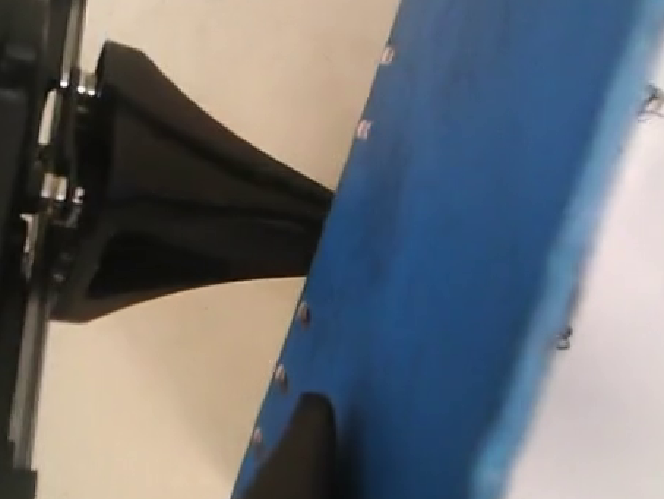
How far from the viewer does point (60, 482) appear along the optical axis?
0.30 meters

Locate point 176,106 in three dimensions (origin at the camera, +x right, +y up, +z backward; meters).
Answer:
(-0.038, 0.035, -0.181)

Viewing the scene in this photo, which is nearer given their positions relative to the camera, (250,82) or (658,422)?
(658,422)

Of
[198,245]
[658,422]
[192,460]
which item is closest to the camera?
[658,422]

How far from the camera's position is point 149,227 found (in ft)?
0.57

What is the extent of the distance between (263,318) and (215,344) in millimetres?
25

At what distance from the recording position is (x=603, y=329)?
150 millimetres

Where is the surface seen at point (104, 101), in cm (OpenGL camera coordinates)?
(-5.3, 3.5, -17.4)

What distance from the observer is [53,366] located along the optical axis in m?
0.32

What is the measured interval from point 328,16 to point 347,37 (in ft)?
0.04

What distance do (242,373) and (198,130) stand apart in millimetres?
88

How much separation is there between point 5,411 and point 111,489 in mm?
140

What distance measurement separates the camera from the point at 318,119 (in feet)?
0.73

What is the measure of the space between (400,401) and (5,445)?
0.294 feet

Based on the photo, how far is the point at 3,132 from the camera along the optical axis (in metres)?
0.15

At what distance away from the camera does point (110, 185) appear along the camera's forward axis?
0.548ft

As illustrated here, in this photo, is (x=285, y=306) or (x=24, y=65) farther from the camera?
(x=285, y=306)

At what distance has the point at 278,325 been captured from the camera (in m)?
0.23

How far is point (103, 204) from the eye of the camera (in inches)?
6.61

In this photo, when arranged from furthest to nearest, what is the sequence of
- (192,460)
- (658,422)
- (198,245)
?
(192,460) > (198,245) > (658,422)

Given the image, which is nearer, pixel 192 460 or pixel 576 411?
pixel 576 411

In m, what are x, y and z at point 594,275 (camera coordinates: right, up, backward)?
(0.057, -0.006, -0.153)

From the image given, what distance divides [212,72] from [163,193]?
108mm
